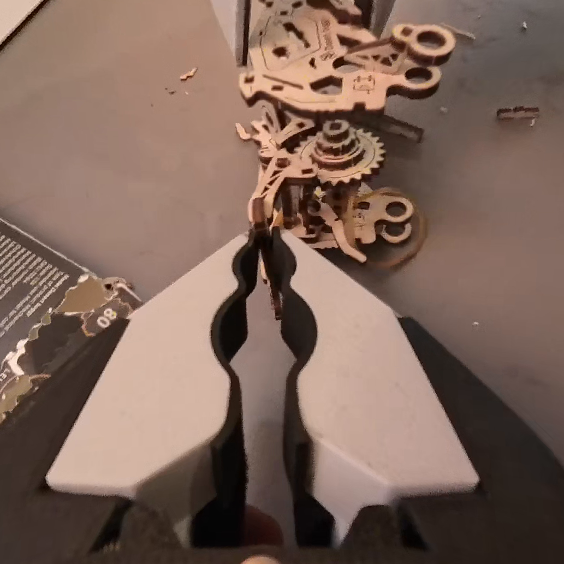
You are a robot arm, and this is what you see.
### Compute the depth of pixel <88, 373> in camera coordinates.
8.0 centimetres

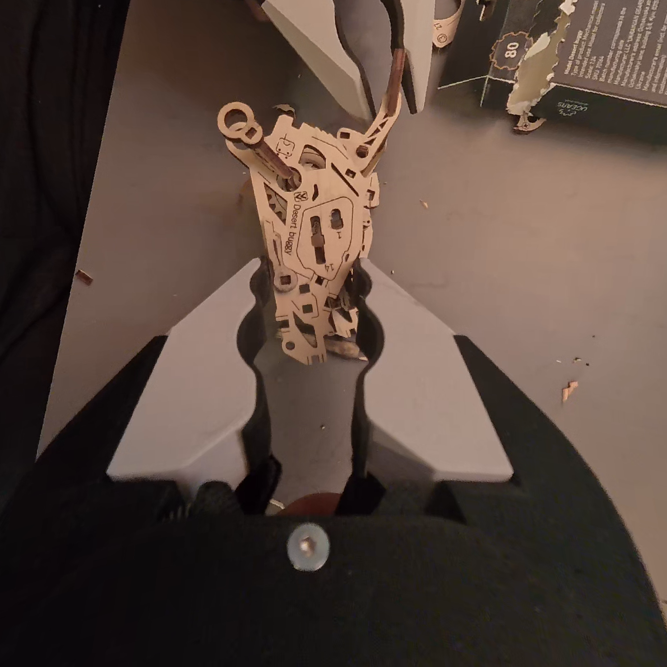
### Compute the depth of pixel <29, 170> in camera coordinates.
19.9 centimetres

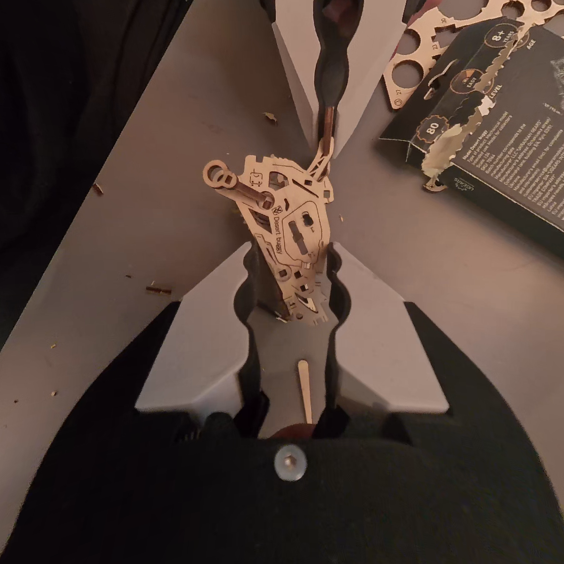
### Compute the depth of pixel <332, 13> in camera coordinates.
16.5 centimetres

